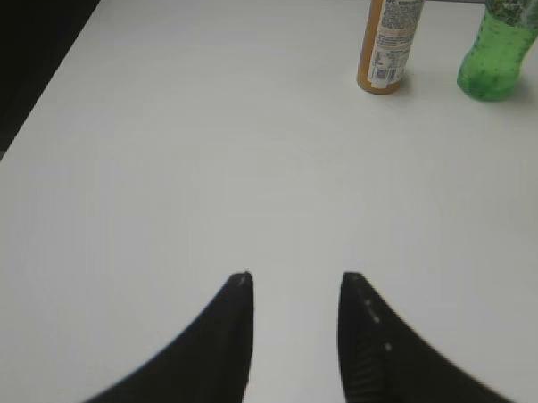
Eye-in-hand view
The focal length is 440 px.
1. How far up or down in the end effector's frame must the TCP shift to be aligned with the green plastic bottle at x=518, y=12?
Up by 8.3 cm.
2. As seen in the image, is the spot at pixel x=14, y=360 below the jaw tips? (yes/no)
Yes.
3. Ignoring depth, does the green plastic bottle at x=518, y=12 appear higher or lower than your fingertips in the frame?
Higher.
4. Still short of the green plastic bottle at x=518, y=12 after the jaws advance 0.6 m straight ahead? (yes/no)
No.
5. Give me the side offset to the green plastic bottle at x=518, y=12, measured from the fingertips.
Right by 21.0 cm.
